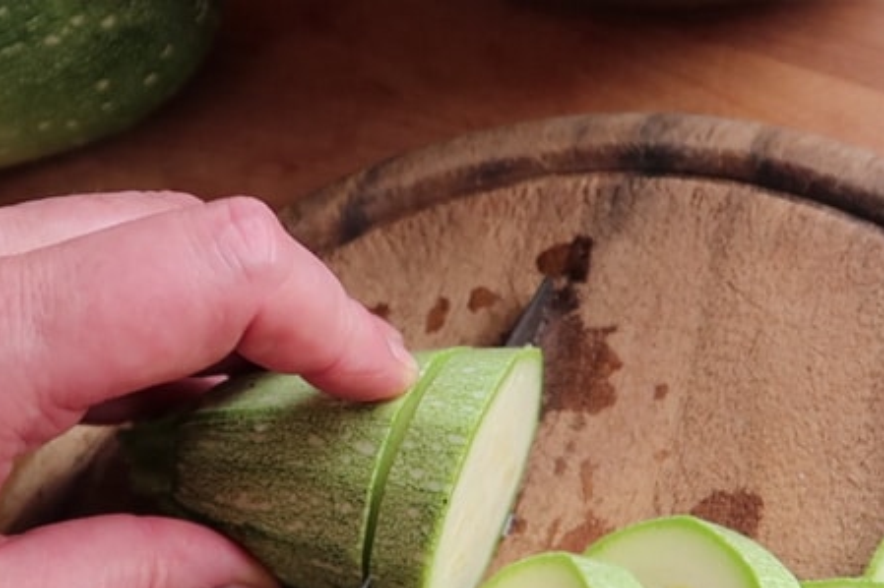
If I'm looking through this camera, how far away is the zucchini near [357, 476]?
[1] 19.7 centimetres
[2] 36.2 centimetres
[2] 36.2 centimetres
